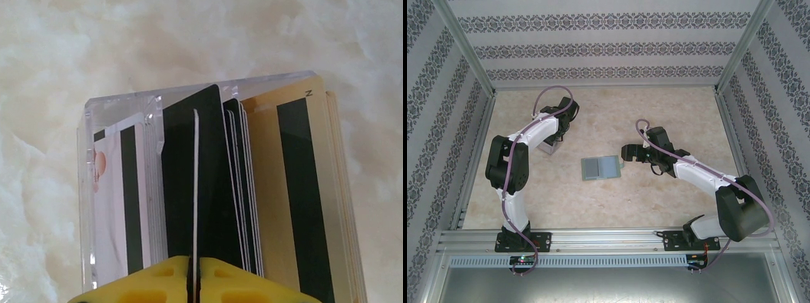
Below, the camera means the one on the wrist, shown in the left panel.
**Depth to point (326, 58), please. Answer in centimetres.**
20 centimetres.

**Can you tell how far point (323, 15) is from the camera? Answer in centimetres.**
21 centimetres.

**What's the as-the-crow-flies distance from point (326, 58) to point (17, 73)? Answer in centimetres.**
20 centimetres.

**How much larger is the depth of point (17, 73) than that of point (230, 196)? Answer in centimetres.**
7 centimetres.

